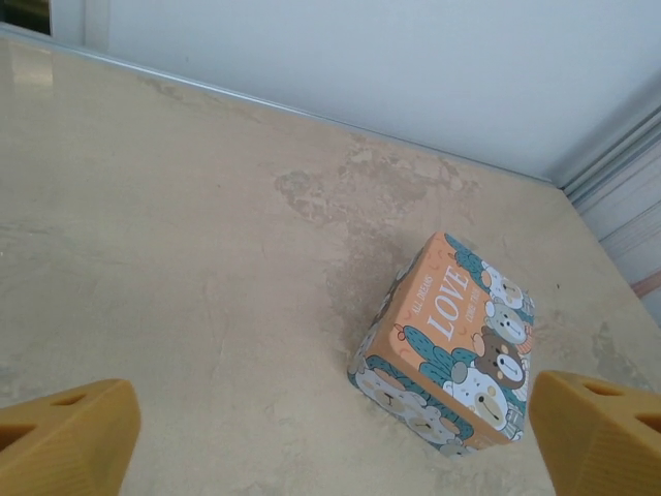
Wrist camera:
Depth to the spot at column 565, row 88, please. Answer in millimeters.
741 millimeters.
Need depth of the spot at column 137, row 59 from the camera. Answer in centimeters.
56.3 centimeters.
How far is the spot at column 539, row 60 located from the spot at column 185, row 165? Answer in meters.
0.619 meters.
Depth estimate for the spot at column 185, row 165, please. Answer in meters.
0.422 meters.
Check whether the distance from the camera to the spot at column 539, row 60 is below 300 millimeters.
No.
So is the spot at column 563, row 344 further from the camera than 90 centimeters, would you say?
No.
